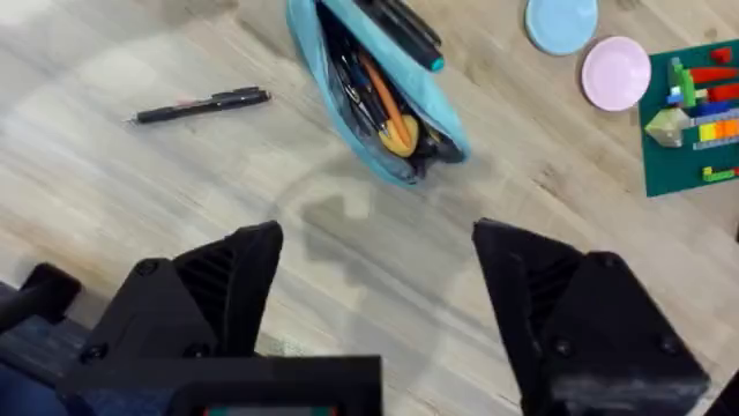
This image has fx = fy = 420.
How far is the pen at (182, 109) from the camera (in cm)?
41.4
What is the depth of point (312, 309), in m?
0.473
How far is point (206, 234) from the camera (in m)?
0.448
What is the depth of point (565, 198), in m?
0.486
